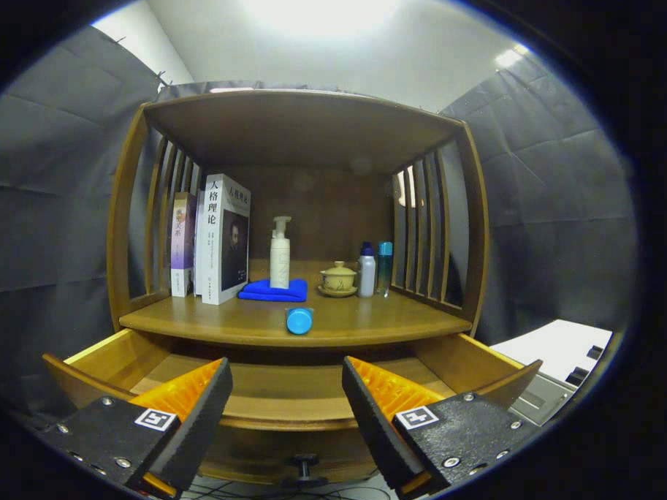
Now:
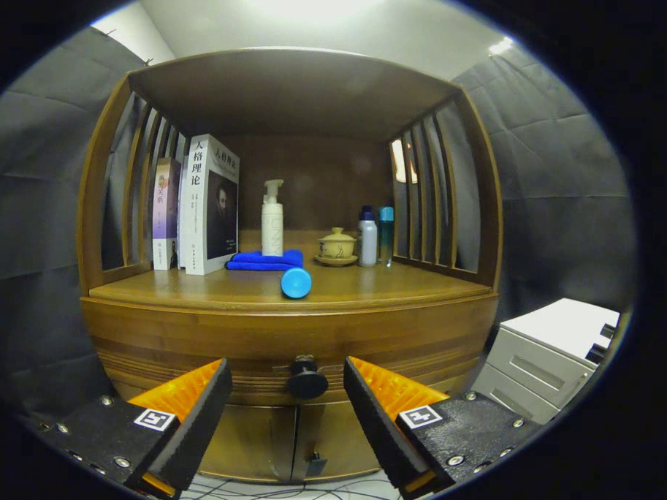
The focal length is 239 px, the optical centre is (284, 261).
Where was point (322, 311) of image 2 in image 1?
[322, 344]
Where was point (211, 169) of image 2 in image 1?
[225, 208]
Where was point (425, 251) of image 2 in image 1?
[419, 282]
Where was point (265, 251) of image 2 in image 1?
[273, 283]
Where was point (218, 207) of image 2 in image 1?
[231, 242]
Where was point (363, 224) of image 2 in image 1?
[363, 259]
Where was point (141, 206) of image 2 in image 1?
[160, 237]
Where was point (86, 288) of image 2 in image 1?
[116, 316]
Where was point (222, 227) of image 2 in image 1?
[234, 260]
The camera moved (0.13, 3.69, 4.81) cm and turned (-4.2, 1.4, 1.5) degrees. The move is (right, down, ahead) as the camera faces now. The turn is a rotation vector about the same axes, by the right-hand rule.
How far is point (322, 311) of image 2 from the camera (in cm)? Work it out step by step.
Match in image 1: (322, 344)
Lens distortion: too large to triangulate
Depth ≈ 22.7 cm
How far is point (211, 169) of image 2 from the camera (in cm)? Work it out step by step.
Match in image 1: (225, 208)
Lens distortion: too large to triangulate
Depth ≈ 37.4 cm
